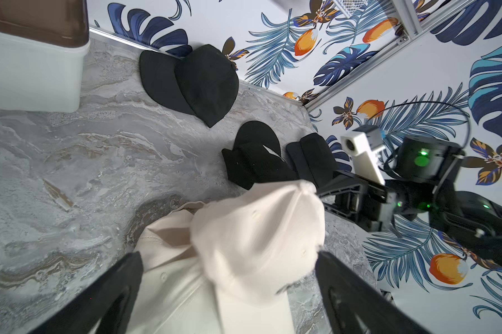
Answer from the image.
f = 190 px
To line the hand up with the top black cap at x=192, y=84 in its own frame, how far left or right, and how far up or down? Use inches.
3.3 inches left, then 1.5 inches up.
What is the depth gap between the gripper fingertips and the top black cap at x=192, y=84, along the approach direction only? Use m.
Approx. 0.376 meters.
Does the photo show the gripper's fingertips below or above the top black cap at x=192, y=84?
Below.
